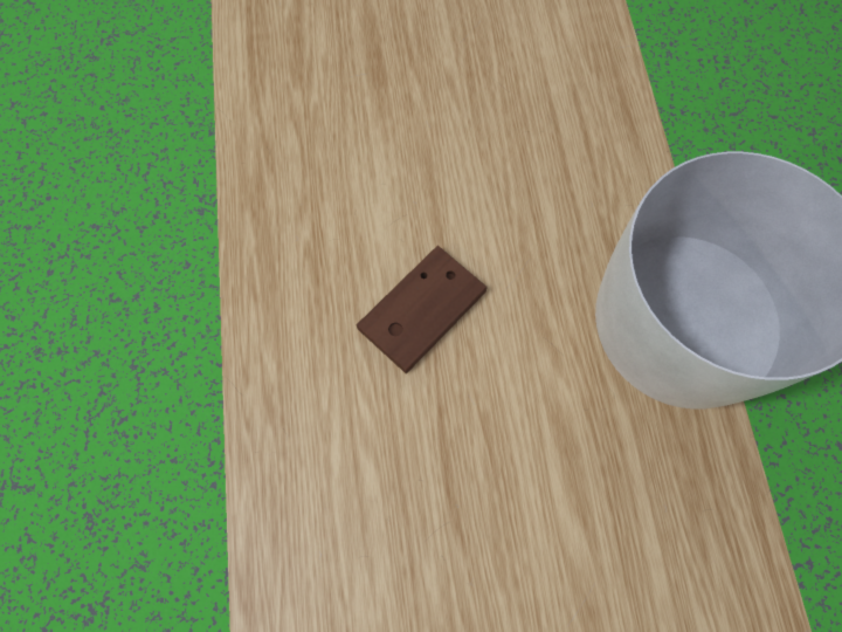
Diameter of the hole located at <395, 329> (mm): 8 mm
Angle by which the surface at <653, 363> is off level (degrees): 87°
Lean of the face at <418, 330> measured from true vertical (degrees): 90°
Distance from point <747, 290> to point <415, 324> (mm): 202 mm
